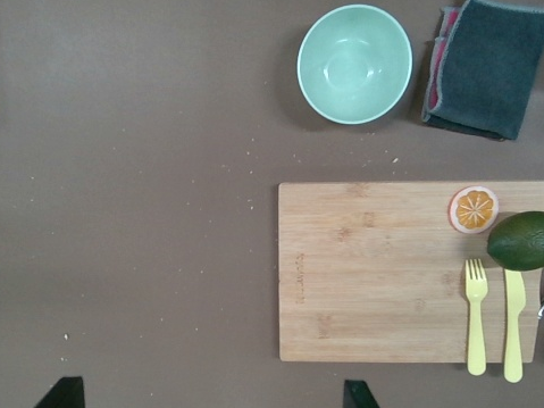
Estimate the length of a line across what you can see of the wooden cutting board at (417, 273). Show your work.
Physical span ≈ 23.5 cm
Endpoints: (417, 182), (417, 361)
Apparent span = 361 − 182 = 179 px
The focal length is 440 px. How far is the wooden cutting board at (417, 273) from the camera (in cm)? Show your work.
Distance = focal length × physical span / apparent span = 440 × 23.5 / 179 = 57.8 cm
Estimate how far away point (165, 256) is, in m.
0.580
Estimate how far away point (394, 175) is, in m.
0.535
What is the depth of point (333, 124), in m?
0.527
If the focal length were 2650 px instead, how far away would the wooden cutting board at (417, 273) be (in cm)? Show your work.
Distance = focal length × physical span / apparent span = 2650 × 23.5 / 179 = 347.9 cm
